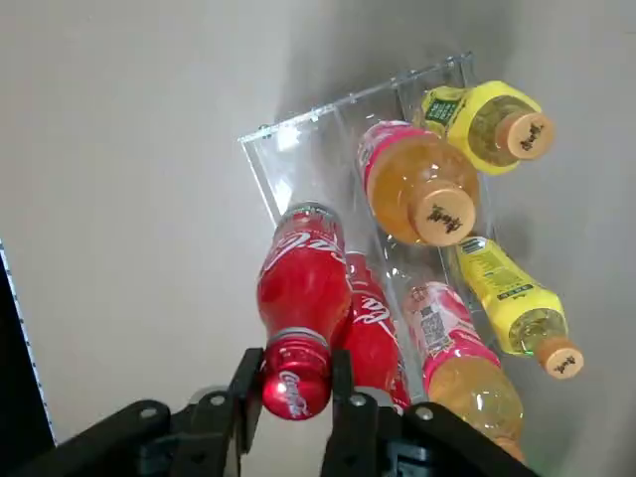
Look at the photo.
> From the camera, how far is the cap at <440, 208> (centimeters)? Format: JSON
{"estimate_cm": 18.0}
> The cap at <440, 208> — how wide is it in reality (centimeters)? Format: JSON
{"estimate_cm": 3.2}
